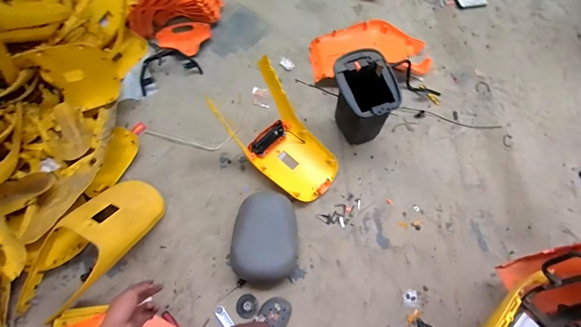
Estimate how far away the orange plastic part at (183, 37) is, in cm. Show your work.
Edge pixels: (154, 36), (211, 36)
Physical span: about 29.8 cm
Apparent span = 211 - 154 = 57 px
Focal length: about 310 px
Depth = focal length * physical span / apparent span = 310 * 29.8 / 57 = 162.1 cm
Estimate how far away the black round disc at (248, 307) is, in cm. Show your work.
Edge pixels: (247, 293), (247, 319)
Physical span: about 10.0 cm
Apparent span = 319 - 293 = 26 px
Depth = focal length * physical span / apparent span = 310 * 10.0 / 26 = 119.2 cm
